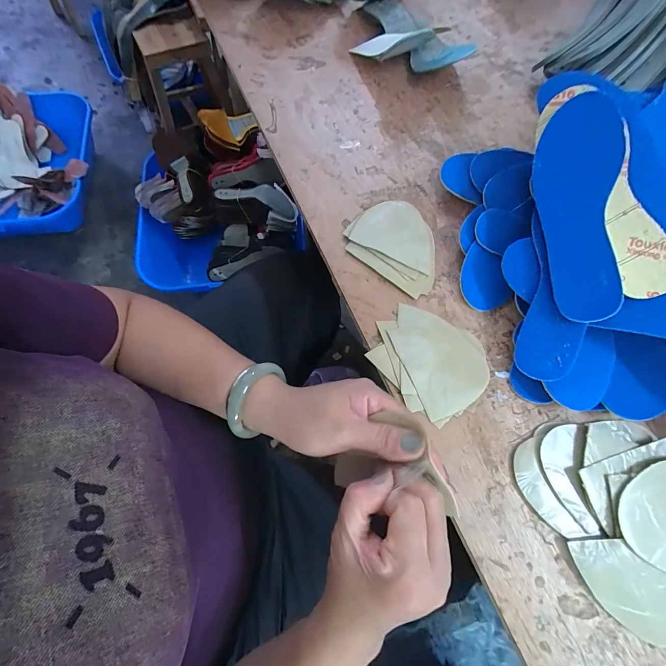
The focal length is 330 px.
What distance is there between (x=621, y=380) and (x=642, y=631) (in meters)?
0.212

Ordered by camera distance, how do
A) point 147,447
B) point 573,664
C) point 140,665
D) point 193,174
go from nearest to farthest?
point 140,665 → point 147,447 → point 573,664 → point 193,174

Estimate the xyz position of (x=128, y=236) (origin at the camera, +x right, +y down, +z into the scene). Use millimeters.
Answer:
(-805, -382, 1305)

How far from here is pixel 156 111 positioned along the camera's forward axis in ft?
4.103

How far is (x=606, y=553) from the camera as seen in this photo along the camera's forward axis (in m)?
0.293

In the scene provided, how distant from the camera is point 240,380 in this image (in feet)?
0.957

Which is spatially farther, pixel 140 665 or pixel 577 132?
pixel 577 132

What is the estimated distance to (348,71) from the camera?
51.8 cm

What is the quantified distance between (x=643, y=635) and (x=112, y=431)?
448 mm

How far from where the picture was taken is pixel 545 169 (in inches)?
13.50

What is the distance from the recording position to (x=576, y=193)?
1.088ft

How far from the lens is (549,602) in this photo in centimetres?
28.7

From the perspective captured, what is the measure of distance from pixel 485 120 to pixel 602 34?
6.87 inches

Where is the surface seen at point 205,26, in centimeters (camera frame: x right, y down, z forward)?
(-36.4, -87.6, 94.7)

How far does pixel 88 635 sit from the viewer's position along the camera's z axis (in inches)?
5.99

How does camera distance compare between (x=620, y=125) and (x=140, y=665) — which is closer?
(x=140, y=665)

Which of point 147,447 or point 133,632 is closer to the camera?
point 133,632

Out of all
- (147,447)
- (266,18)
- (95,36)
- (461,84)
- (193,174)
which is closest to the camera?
(147,447)

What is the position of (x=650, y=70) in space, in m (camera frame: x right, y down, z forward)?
(0.430, -0.355, 0.449)

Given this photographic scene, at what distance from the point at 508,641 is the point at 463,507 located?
849 mm

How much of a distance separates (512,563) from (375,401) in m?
0.206

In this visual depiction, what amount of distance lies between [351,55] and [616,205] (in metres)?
0.452

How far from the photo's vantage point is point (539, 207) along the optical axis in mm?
345
